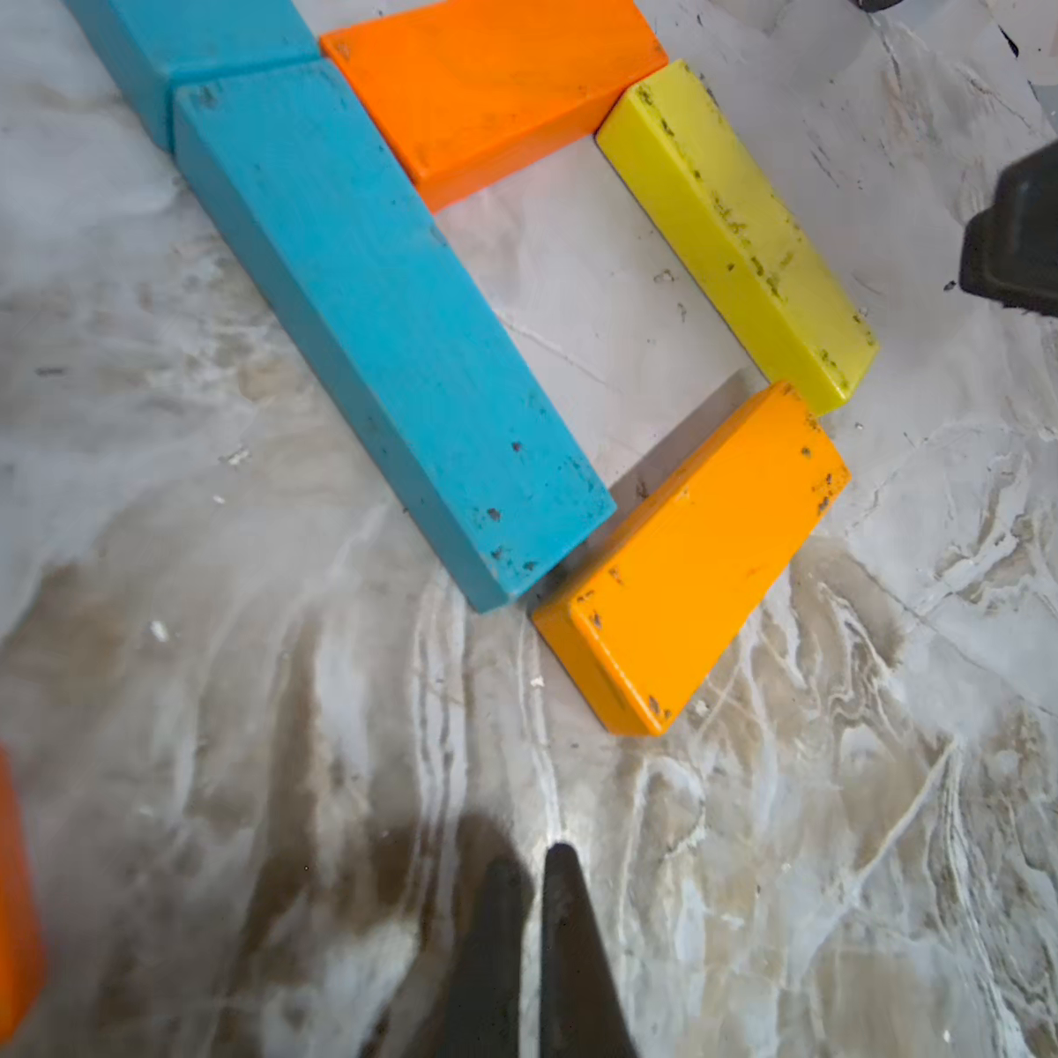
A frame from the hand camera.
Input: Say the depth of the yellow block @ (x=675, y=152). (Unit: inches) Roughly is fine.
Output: 5 in
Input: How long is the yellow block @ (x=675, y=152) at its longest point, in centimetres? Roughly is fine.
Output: 9 cm
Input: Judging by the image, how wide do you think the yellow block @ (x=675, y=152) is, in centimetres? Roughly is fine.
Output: 3 cm
